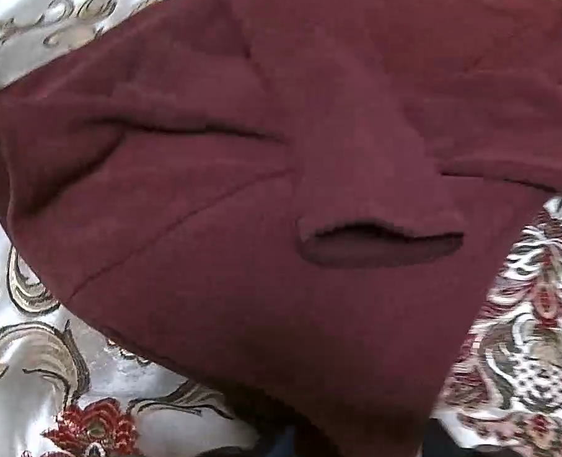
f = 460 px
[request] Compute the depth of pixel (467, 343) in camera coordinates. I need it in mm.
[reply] ~209 millimeters
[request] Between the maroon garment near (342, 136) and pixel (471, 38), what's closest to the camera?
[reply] the maroon garment near (342, 136)
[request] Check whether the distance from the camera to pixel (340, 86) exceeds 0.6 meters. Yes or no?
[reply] no
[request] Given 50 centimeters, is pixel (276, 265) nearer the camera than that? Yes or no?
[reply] yes
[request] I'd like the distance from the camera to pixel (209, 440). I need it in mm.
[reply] ~144 millimeters
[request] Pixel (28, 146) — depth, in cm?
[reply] ~21.0 centimeters
